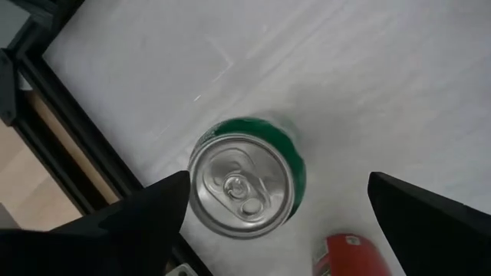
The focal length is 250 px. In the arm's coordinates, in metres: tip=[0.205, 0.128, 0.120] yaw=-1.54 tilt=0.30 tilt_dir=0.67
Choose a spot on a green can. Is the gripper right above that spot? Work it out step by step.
Green can: at (240, 186)
Going straight down, the gripper lands at: (272, 179)
Gap right in the image: about -0.015 m
Gap up in the image: about -0.004 m
Image right, in the arm's axes = (cos(yaw), sin(yaw)) = (cos(-1.54), sin(-1.54)) = (0.031, -1.000)
Image up, in the arm's axes = (-sin(yaw), cos(yaw)) = (1.000, 0.031)
Move = gap right * image right + gap up * image up = -0.015 * (0.031, -1.000) + (-0.004) * (1.000, 0.031) = (-0.004, 0.015) m
Goal = tip + move = (0.205, 0.128) + (-0.004, 0.015) = (0.201, 0.143) m
Length of the move = sqrt((-0.004)^2 + 0.015^2) = 0.016 m
Lined up (within 0.02 m)? 0.016 < 0.02, so yes
